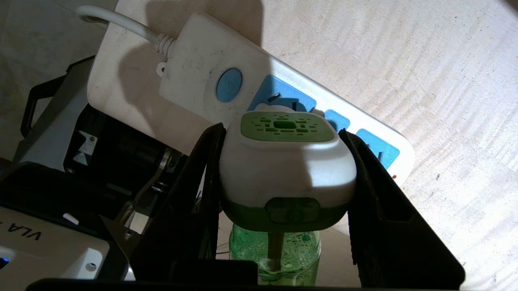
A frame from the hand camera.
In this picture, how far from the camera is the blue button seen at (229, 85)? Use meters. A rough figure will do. about 0.16 m
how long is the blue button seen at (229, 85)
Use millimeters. about 21 mm
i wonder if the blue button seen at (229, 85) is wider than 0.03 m no
